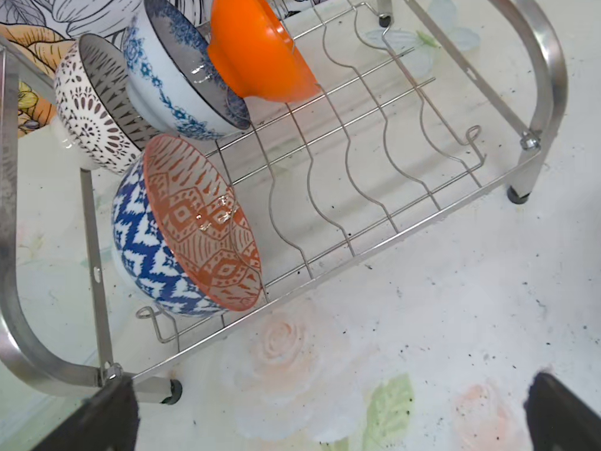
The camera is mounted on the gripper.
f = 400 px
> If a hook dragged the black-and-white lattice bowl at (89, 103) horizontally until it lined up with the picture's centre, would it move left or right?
Right.
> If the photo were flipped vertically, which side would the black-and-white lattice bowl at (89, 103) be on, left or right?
Left.
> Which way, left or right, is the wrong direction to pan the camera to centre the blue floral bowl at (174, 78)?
Right.
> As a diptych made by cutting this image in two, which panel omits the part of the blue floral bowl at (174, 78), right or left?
Right.
